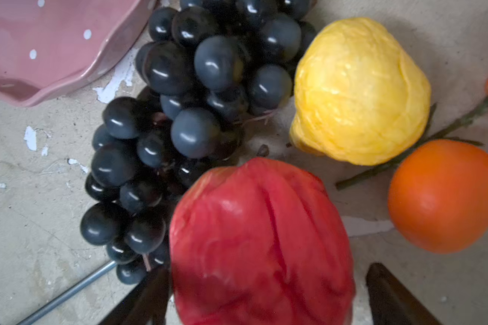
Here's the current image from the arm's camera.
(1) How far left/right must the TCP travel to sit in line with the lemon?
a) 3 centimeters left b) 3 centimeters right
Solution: b)
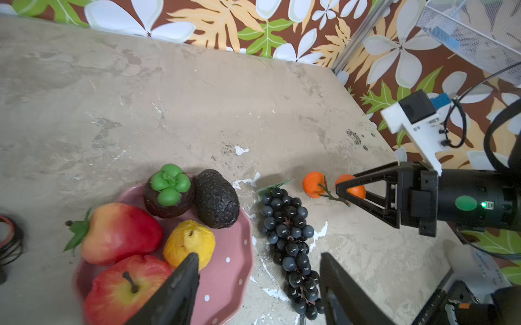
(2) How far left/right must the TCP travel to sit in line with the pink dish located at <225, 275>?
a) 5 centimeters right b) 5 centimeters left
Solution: b)
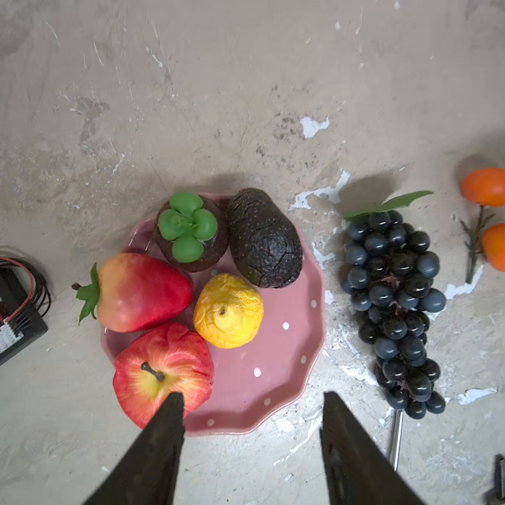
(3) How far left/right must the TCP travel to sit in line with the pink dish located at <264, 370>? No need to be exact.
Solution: 1 centimeter right
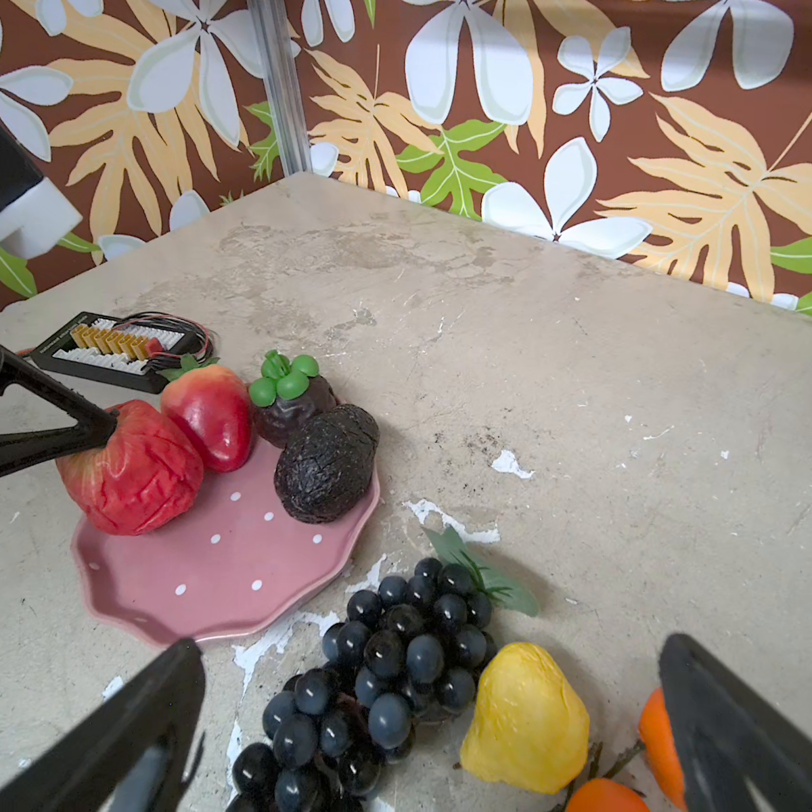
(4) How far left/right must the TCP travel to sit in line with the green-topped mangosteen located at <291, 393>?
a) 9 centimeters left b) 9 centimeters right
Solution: a)
